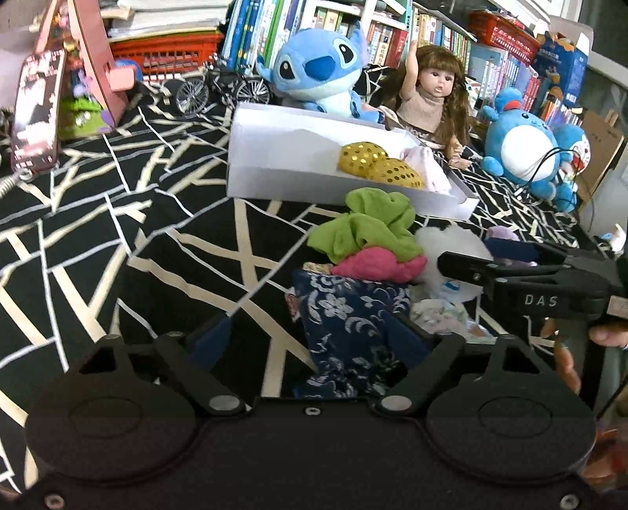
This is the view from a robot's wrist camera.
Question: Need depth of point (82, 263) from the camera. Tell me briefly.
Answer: Somewhere near 17.1 centimetres.

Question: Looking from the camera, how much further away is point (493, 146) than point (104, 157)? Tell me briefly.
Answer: Roughly 28.4 centimetres farther from the camera.

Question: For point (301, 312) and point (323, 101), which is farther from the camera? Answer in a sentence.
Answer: Point (323, 101) is further away.

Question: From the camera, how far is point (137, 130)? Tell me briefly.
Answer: Close to 35.0 centimetres.

